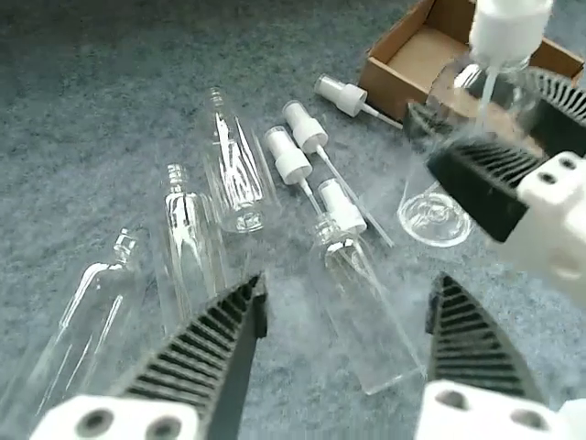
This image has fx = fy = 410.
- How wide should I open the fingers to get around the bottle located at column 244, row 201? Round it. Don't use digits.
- Four centimetres.
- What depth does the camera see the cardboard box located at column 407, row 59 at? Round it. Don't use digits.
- Thirty-nine centimetres.
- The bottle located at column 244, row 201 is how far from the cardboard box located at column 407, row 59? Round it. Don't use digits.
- Twenty-two centimetres.
